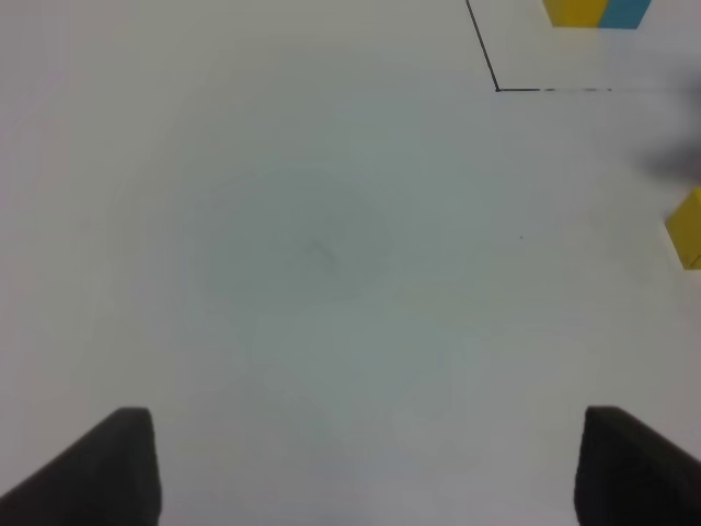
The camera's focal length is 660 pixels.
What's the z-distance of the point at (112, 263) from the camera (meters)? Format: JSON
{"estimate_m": 0.41}
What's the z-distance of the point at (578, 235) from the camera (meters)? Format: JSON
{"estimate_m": 0.45}
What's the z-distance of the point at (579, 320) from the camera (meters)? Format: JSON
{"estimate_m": 0.41}
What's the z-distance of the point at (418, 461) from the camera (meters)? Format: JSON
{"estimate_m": 0.35}
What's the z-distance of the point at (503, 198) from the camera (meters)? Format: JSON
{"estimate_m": 0.46}
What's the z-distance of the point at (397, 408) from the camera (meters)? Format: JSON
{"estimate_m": 0.37}
